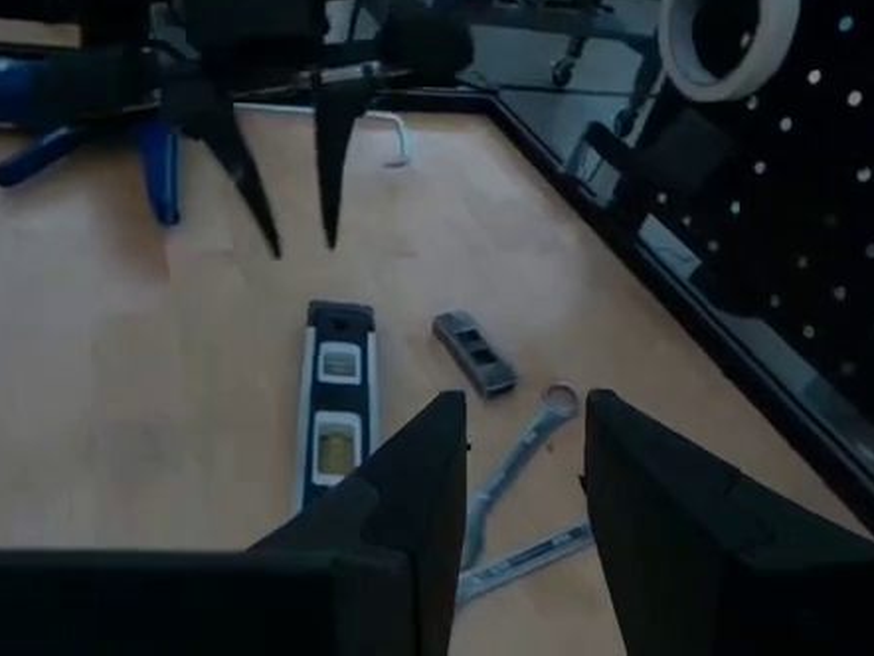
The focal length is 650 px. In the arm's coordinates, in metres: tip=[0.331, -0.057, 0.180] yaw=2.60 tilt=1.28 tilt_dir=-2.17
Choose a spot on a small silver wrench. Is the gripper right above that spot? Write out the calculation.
Small silver wrench: pixel (558, 410)
Spot straight below the gripper: below the picture
Gap right in the picture ≈ 0.087 m
Gap up in the picture ≈ 0.193 m
Picture right, in the arm's axes = (cos(yaw), sin(yaw)) = (cos(2.60), sin(2.60)) = (-0.857, 0.516)
Picture up, in the arm's axes = (-sin(yaw), cos(yaw)) = (-0.516, -0.857)
Move = gap right × picture right + gap up × picture up = 0.087 × (-0.857, 0.516) + 0.193 × (-0.516, -0.857) = (-0.174, -0.121) m
Goal = tip + move = (0.331, -0.057) + (-0.174, -0.121) = (0.157, -0.178) m
Distance to move = √((-0.174)² + (-0.121)²) = 0.212 m
Lined up (within 0.02 m)? 0.212 ≥ 0.02, so no
